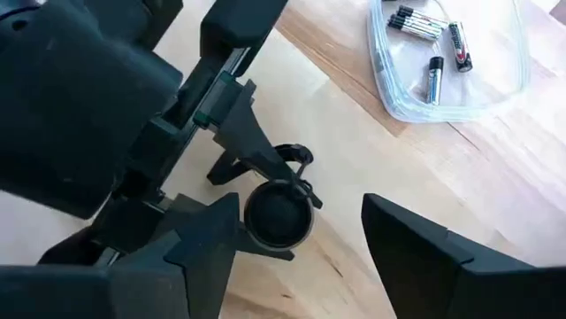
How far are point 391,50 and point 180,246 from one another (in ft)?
0.791

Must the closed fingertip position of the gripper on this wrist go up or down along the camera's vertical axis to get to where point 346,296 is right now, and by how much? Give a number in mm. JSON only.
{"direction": "down", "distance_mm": 77}

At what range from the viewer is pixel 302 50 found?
24.9 centimetres

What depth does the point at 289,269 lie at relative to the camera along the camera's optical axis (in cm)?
20.8

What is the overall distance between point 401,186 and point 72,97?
0.681 feet

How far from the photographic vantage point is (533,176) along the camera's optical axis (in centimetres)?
21.5

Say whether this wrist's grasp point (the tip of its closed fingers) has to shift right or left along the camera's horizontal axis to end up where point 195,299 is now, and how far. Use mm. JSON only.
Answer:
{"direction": "left", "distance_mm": 30}

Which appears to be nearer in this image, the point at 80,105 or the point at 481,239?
the point at 80,105

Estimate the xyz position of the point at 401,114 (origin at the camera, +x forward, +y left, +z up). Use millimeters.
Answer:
(223, -93, 36)

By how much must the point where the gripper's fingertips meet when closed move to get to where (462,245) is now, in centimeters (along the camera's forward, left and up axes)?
(-4.2, -3.2, -0.1)

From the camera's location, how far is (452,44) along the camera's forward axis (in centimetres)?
24.3

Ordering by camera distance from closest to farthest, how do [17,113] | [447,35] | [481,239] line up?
1. [17,113]
2. [481,239]
3. [447,35]

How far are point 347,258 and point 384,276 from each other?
0.405ft

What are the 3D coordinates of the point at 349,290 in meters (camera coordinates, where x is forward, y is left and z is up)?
(0.202, -0.048, -0.092)

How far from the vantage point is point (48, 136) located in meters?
0.086

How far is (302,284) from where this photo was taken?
0.672ft

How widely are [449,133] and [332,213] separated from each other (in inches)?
4.49

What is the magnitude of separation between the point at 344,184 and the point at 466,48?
15.6 centimetres

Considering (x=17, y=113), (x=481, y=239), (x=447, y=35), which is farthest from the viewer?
(x=447, y=35)

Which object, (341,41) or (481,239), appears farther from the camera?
(341,41)

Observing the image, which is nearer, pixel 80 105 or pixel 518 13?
pixel 80 105

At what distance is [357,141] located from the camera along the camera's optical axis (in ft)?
0.750

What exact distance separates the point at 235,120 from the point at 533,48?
26.4 cm

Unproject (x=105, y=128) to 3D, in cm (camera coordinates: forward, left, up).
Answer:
(9.3, 5.8, 1.1)

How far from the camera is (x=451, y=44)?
0.796 feet

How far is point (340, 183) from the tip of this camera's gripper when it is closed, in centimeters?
11.7

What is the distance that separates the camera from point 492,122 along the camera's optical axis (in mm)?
228
